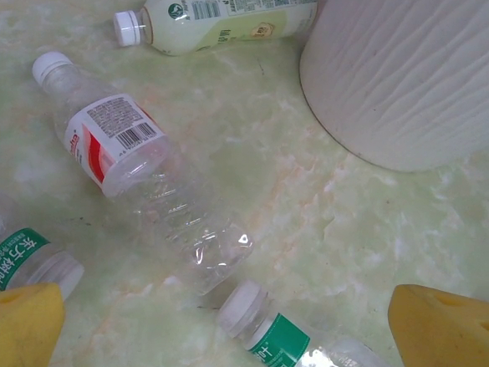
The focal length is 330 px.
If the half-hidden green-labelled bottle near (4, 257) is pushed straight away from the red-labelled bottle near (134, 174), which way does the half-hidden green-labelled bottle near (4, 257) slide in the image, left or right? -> left
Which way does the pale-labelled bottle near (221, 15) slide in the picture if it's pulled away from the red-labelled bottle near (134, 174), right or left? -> right
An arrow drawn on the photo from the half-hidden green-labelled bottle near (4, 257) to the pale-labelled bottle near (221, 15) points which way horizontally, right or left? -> right
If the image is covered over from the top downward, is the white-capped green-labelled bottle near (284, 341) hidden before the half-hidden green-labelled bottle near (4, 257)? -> no
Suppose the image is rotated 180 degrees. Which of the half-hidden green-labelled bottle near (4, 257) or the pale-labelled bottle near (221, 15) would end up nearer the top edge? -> the half-hidden green-labelled bottle
